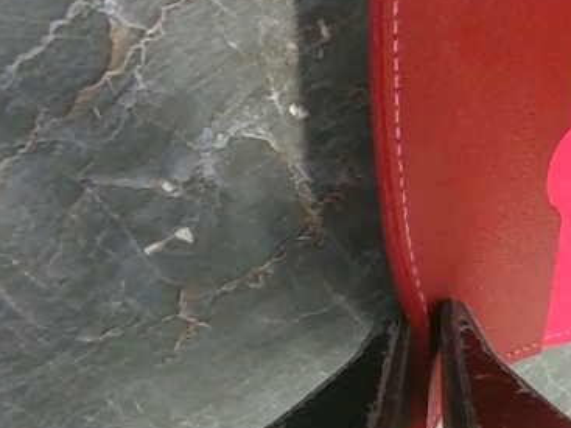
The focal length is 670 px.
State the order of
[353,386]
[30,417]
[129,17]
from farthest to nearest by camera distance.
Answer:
[30,417], [129,17], [353,386]

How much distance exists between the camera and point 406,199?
0.134 meters

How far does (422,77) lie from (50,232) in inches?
2.81

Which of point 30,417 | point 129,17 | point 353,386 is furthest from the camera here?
point 30,417

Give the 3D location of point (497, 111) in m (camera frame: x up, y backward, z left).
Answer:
(0.022, -0.135, -0.044)

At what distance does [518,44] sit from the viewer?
13.1 cm

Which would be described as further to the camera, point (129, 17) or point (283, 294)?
point (283, 294)

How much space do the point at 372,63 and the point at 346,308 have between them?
0.055 meters

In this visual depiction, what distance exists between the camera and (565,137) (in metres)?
0.144

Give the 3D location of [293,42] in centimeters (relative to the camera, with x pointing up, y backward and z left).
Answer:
(3.1, -12.5, -0.2)

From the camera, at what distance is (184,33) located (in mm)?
120

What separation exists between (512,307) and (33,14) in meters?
0.115

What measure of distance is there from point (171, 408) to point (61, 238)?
4.3 cm

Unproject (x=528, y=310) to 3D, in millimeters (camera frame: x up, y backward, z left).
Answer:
(-24, -159, -60)

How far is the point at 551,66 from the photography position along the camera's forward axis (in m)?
0.135

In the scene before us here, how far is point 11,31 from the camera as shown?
113 mm

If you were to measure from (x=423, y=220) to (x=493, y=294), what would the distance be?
0.031 metres

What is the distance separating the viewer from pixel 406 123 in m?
0.128

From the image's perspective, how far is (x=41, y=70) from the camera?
116 millimetres

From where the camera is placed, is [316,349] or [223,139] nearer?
[223,139]

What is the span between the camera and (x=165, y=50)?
12.0 cm

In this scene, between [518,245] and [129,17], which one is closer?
[129,17]

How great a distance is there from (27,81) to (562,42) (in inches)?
3.94
